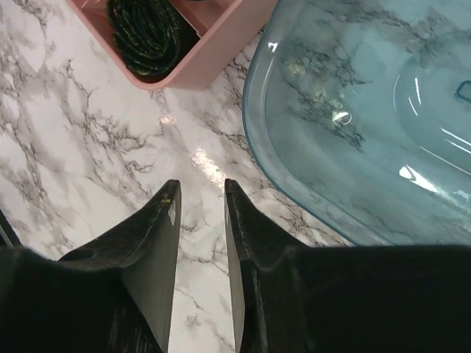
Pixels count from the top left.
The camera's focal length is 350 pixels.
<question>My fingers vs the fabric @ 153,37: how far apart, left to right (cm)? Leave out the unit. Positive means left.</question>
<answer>4.8</answer>
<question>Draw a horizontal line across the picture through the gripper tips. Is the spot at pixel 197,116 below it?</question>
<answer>no</answer>
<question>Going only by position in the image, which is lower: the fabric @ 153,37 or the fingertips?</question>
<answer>the fingertips</answer>
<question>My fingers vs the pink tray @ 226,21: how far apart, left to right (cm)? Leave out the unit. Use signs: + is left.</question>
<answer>-1.5</answer>
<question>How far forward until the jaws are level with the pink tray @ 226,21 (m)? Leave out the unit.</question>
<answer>0.152</answer>
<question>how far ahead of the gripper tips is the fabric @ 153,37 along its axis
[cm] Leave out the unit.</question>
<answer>19.1</answer>
